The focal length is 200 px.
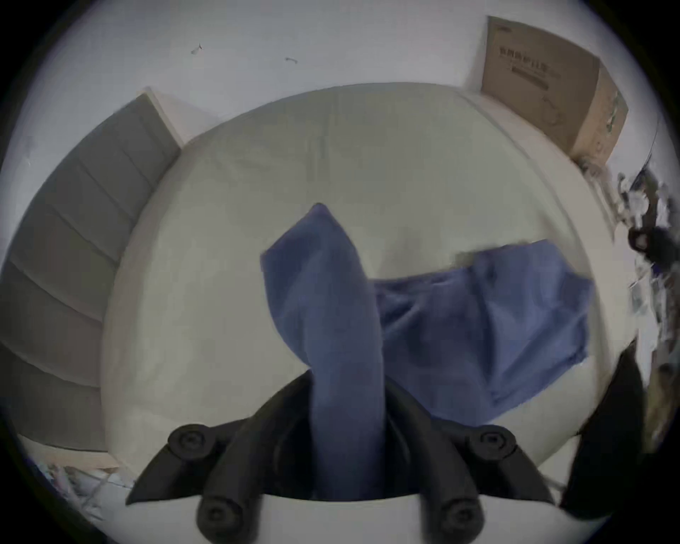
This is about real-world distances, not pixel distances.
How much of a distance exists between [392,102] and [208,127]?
2.506 ft

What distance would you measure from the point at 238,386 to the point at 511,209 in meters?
0.454

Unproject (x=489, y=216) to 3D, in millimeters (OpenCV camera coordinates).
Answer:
(216, -83, 233)

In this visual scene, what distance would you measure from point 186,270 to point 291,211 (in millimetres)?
207

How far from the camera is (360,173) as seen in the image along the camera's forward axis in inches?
11.81

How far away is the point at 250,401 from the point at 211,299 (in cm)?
14.5

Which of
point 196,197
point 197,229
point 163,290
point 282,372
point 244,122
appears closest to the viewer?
point 282,372

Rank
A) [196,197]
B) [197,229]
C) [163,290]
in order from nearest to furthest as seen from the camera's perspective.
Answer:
1. [163,290]
2. [197,229]
3. [196,197]

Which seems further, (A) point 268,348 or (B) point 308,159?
(B) point 308,159

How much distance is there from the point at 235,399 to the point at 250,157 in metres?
0.484

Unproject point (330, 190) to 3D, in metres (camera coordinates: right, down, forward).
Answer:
(-0.015, -0.127, 0.291)

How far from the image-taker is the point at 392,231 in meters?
0.243

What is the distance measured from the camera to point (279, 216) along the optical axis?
28.3 cm

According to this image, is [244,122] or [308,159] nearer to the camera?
[308,159]

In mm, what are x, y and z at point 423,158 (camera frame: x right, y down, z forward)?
(148, -204, 301)

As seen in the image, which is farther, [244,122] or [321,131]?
[244,122]

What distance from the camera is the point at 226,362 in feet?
0.661

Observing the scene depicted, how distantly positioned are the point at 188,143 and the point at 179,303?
0.871 meters

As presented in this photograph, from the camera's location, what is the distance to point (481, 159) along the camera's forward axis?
289 mm

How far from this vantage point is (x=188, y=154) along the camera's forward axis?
0.575 m

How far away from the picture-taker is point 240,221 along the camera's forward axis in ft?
0.974

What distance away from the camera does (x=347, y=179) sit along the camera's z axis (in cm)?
29.7

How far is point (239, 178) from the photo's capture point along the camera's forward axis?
0.360 metres
